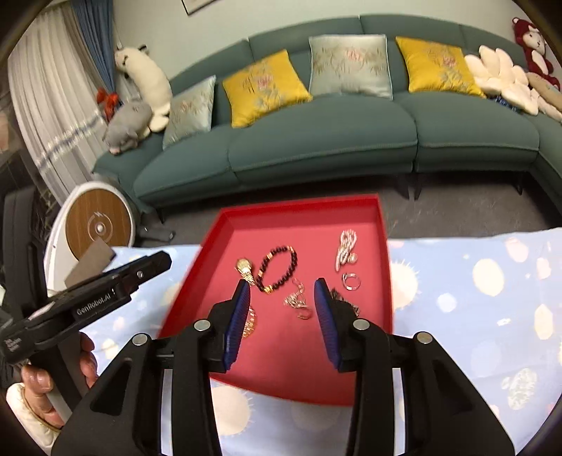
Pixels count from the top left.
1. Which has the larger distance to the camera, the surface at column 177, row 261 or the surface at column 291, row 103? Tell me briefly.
The surface at column 291, row 103, by depth.
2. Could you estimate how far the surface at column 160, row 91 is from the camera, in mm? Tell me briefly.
Around 1249 mm.
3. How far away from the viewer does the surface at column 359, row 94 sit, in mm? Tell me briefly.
Somewhere near 811 mm.
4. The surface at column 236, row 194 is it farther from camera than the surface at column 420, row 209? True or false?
True
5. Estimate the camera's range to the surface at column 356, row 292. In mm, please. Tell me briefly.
Its depth is about 226 mm.
